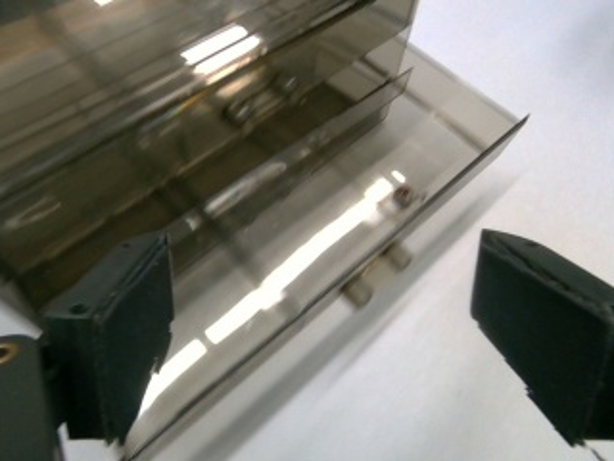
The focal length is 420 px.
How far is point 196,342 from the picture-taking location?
0.646 feet

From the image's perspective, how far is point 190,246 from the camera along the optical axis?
22.2 centimetres

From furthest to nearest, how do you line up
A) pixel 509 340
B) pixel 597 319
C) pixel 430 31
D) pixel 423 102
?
pixel 430 31, pixel 423 102, pixel 509 340, pixel 597 319

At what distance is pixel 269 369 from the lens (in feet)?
0.633

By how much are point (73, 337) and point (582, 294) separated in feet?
0.270

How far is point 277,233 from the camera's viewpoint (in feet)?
0.768

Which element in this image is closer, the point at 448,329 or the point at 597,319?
the point at 597,319

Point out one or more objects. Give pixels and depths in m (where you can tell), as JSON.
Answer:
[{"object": "smoky clear drawer box", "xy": [110, 116]}, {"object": "small knob", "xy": [355, 289], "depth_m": 0.165}]

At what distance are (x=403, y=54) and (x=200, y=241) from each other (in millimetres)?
152

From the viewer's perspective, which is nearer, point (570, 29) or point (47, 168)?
point (47, 168)

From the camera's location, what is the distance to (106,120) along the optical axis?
13.5cm

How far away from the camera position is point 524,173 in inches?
10.74

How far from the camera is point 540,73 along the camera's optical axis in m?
0.331

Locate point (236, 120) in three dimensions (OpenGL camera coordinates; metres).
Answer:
(-0.027, 0.042, -0.157)

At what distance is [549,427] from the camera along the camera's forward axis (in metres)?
0.190

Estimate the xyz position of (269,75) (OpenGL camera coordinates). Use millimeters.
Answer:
(-15, 62, -165)

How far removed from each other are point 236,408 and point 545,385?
0.451 feet

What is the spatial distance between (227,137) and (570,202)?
0.705 feet
